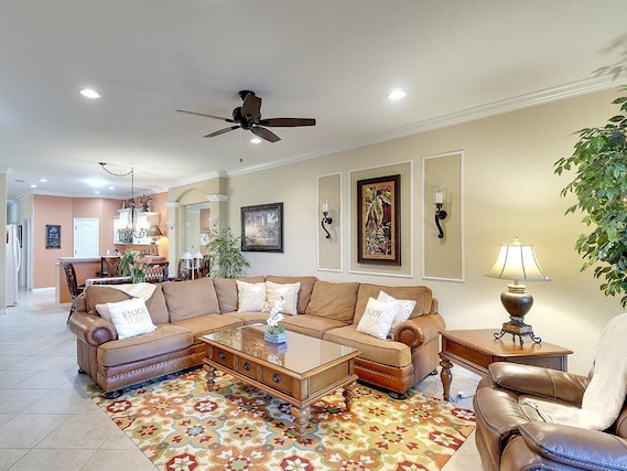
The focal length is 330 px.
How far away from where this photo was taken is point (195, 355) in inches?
145

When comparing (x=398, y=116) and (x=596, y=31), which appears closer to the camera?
(x=596, y=31)

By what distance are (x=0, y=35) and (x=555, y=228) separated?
440cm

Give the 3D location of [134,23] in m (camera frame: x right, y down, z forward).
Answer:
(-1.08, -1.28, 2.04)

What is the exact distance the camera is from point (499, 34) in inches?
82.0

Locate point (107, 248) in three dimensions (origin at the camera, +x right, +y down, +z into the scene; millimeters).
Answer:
(-6111, 395, 10049)

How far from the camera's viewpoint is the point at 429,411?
275 centimetres

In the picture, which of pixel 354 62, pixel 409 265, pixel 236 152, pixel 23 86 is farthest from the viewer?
pixel 236 152

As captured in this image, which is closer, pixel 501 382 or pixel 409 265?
pixel 501 382

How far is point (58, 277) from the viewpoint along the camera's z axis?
274 inches

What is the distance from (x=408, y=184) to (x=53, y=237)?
390 inches

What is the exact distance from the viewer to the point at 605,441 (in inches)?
49.0

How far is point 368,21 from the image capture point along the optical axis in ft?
6.55

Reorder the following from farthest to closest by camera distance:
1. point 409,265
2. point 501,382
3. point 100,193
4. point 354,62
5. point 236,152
point 100,193, point 236,152, point 409,265, point 354,62, point 501,382

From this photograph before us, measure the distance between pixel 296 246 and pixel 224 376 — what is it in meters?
2.28

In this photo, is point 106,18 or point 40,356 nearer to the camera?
point 106,18

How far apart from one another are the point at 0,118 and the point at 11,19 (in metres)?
2.32

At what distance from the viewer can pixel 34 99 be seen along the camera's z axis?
318 cm

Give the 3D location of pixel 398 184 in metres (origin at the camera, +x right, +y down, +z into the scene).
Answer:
(1.04, -0.62, 3.98)

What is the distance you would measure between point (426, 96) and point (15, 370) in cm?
518

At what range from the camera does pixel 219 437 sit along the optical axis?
244 centimetres

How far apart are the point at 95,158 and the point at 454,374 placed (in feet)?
19.9

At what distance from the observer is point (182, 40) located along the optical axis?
2.20m
